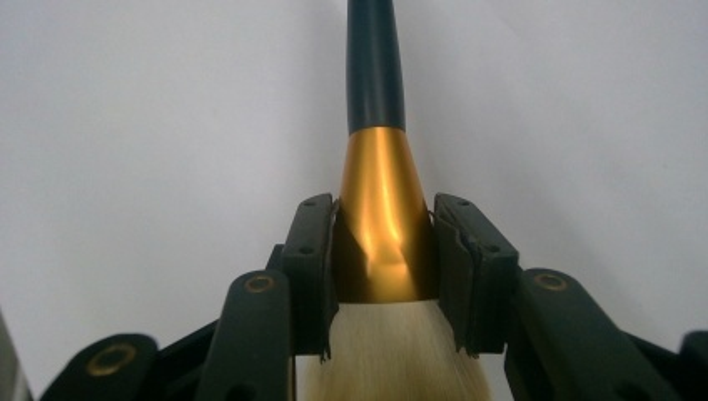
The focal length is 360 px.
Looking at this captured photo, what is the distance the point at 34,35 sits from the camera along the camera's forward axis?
0.569 ft

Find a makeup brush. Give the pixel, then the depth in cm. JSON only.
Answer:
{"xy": [379, 208], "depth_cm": 9.3}

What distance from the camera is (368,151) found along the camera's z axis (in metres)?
0.096

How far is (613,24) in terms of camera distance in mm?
158

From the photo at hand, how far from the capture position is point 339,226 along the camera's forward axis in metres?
0.096

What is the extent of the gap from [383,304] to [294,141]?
0.299 feet

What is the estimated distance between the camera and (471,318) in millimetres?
76

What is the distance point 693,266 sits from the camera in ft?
0.455

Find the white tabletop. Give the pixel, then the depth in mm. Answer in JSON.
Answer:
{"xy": [126, 126], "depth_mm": 162}

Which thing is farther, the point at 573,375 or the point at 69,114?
the point at 69,114

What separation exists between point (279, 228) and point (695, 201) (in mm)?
166

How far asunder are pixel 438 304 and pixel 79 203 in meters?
0.156

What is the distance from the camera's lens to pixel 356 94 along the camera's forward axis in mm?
105

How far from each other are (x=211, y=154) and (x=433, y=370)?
12.6cm

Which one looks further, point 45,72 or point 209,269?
point 45,72

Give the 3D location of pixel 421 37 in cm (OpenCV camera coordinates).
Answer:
(3.1, -7.3, 16.3)

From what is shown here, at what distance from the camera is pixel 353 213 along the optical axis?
9.4cm

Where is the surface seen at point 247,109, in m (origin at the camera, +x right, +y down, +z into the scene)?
(-0.047, -0.040, 0.161)

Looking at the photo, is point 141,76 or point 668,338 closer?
point 668,338
